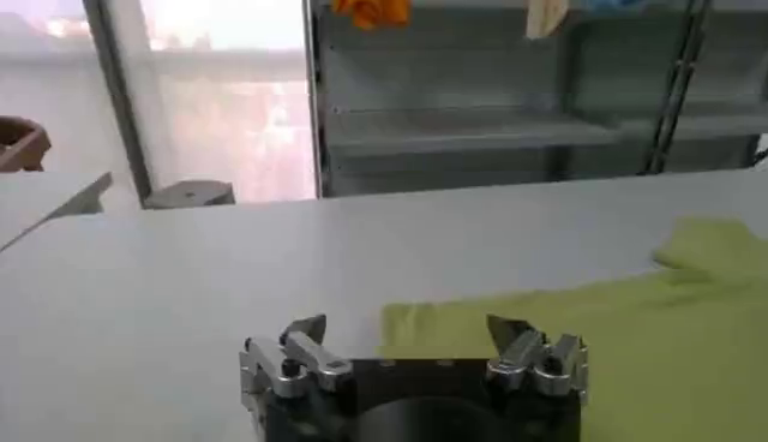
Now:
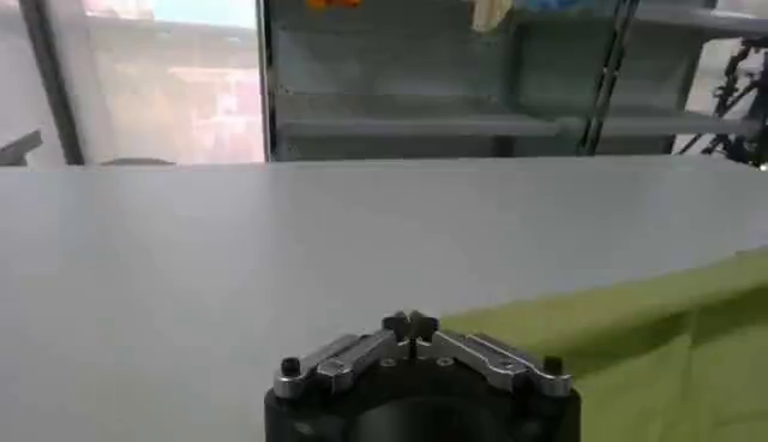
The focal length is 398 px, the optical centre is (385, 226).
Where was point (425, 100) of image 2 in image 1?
[475, 111]
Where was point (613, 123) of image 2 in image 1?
[687, 124]
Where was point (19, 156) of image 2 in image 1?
[94, 200]
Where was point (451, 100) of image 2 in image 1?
[503, 109]
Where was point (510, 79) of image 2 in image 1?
[566, 84]
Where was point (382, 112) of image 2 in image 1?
[431, 127]
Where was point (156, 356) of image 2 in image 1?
out of view
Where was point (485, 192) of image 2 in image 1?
[554, 227]
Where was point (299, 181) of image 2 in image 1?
[354, 221]
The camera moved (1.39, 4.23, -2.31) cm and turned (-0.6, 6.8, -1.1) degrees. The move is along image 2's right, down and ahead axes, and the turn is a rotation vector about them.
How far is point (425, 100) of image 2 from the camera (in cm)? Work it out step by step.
Match in image 1: (475, 111)
Lens distortion: small
With the camera's turn undone = (475, 111) rotated by (0.6, -6.8, 1.1) degrees = (429, 110)
Shift in y = 110 − 100 = 10 px
Pixels from centre = 110 − 226 = -116 px
Depth = (focal length × move down − pixels from centre × move ahead) ÷ shift = (398 × 4.23 − (-116) × (-2.31)) ÷ 10 = (1683.54 − 267.96) ÷ 10 = 1415.58 ÷ 10 = 141.6 cm
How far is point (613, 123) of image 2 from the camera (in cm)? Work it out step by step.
Match in image 1: (687, 124)
Lens distortion: small
With the camera's turn undone = (687, 124) rotated by (0.6, -6.8, 1.1) degrees = (621, 133)
Shift in y = 133 − 123 = 10 px
Pixels from centre = 133 − 226 = -93 px
Depth = (focal length × move down − pixels from centre × move ahead) ÷ shift = (398 × 4.23 − (-93) × (-2.31)) ÷ 10 = (1683.54 − 214.83) ÷ 10 = 1468.71 ÷ 10 = 146.9 cm
